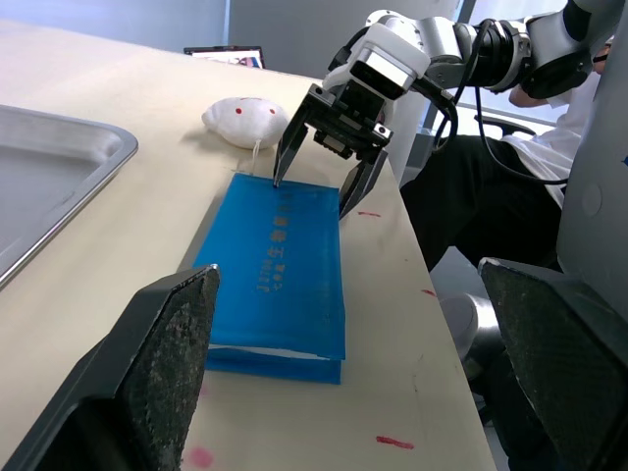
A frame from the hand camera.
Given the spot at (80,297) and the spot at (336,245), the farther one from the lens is the spot at (336,245).
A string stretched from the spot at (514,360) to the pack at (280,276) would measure 14.8 centimeters.
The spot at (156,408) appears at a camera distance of 6.4 centimeters.
